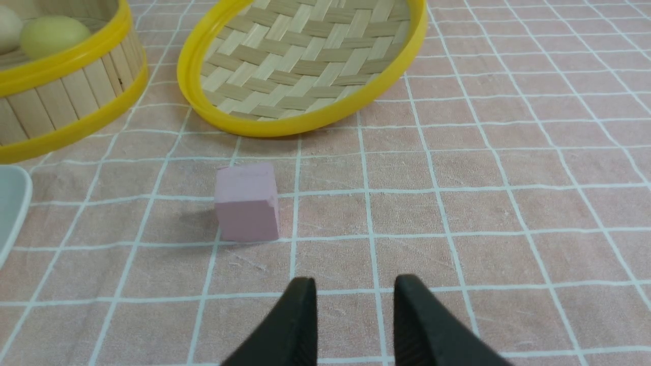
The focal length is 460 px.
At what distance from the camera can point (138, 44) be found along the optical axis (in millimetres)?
423

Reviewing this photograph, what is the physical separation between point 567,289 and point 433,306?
0.193 m

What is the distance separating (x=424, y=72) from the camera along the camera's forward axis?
0.441m

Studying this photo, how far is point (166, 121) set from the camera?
0.387m

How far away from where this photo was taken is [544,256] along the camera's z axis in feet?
0.891

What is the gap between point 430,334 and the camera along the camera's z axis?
0.279ft

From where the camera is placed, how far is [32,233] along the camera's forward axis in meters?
0.297

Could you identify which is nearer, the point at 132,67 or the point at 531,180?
the point at 531,180

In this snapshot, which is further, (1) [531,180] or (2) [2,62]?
(2) [2,62]

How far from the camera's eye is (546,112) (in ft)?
1.261

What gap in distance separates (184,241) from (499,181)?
0.701 feet

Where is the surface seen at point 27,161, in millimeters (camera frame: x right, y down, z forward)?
(-233, -22, 351)

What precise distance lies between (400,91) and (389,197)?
0.475ft

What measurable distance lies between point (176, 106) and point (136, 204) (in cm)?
12.4

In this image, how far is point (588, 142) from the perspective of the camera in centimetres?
35.1

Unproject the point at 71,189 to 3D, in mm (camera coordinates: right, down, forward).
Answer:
(-186, -2, 326)

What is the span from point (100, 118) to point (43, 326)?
0.625ft

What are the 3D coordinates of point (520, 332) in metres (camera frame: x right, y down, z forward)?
(0.094, 0.072, 0.236)

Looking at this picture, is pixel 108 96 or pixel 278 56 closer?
pixel 108 96

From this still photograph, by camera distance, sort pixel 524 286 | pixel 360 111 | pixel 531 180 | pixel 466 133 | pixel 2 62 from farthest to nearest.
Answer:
1. pixel 2 62
2. pixel 360 111
3. pixel 466 133
4. pixel 531 180
5. pixel 524 286

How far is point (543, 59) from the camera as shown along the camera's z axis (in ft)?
1.487

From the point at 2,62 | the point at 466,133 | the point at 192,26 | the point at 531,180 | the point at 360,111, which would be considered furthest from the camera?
the point at 192,26

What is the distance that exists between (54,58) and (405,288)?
0.341 meters
